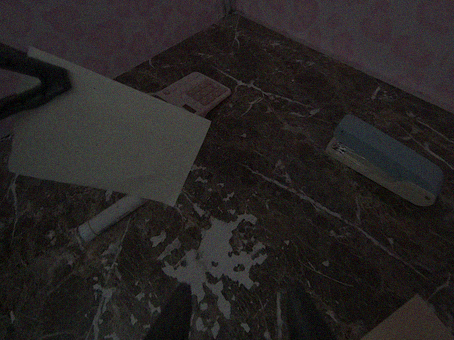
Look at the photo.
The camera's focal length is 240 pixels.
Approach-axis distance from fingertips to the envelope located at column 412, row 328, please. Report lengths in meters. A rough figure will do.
0.08
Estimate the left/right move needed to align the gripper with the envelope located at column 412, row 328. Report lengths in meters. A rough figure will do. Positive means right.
0.19
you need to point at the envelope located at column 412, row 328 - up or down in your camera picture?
down
